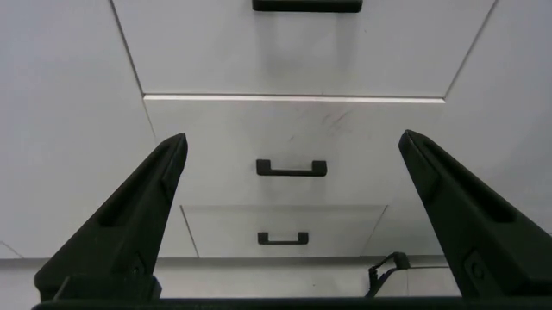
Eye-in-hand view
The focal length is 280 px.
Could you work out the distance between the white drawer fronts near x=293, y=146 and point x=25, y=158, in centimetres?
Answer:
36.6
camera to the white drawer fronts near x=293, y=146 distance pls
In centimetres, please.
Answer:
37.4
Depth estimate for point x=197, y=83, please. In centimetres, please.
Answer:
30.7
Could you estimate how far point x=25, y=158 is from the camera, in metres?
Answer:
0.376
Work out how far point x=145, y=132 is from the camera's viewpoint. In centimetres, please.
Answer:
34.9
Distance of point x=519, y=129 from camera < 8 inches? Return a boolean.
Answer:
False
